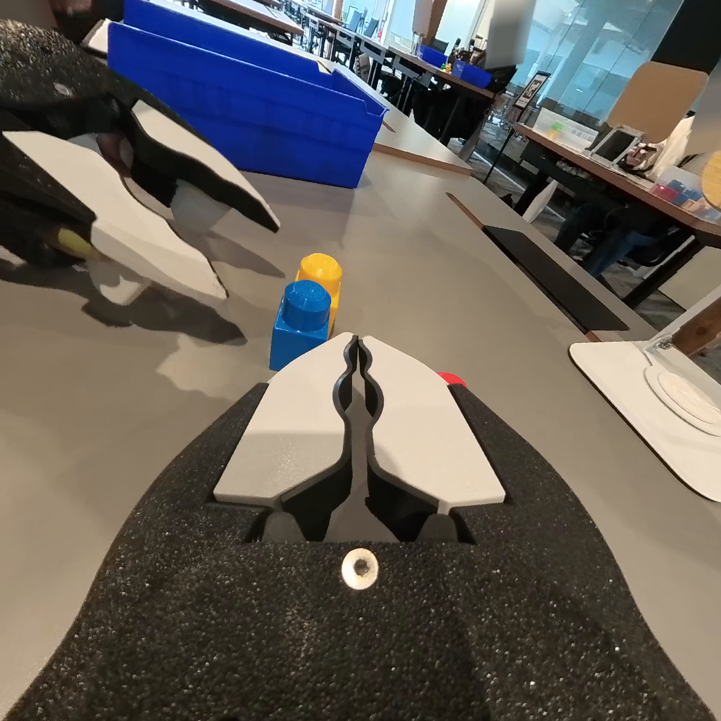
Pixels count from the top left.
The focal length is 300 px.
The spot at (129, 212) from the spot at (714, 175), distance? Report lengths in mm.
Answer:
473 millimeters
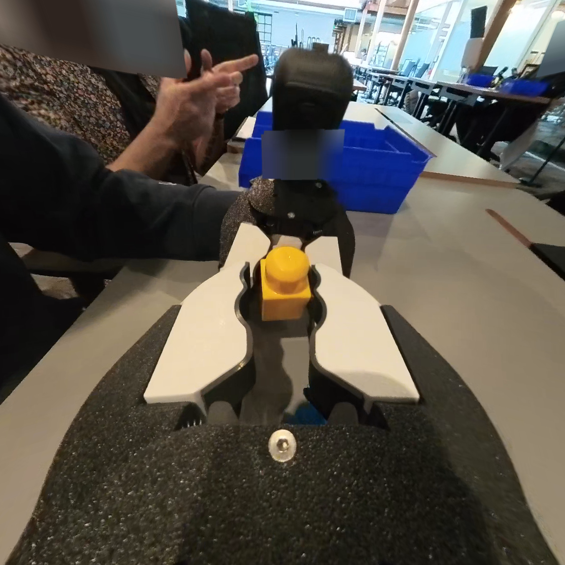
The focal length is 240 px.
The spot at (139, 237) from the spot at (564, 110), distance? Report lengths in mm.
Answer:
6037 millimeters
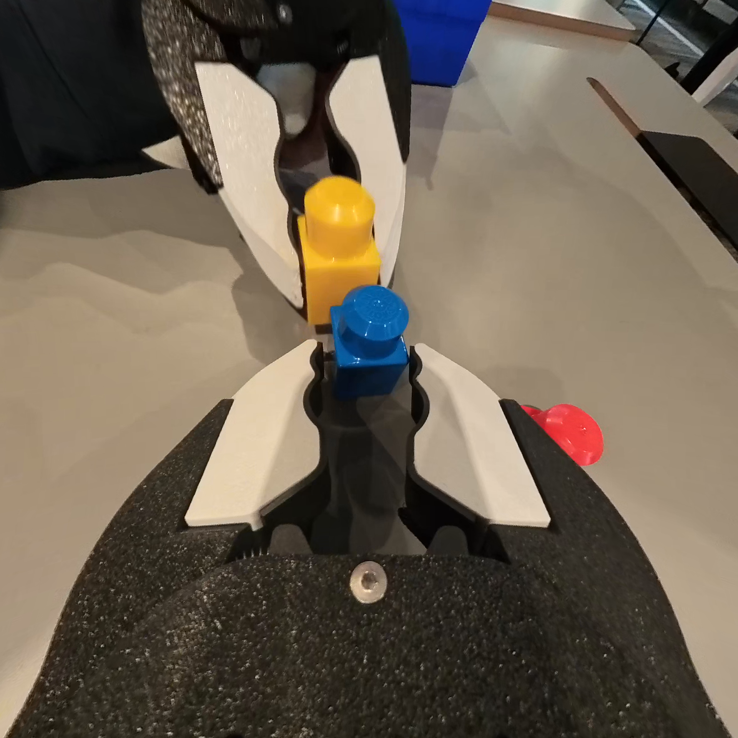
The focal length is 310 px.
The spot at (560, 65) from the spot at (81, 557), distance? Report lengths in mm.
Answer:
667 millimeters
